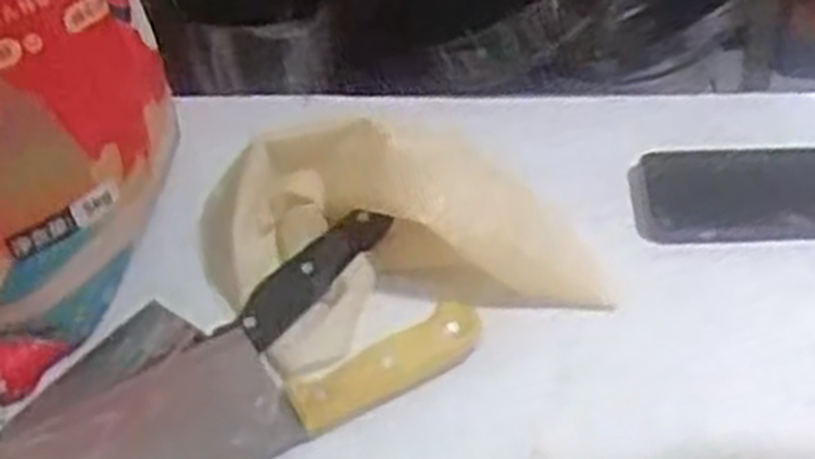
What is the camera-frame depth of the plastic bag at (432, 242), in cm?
67.4
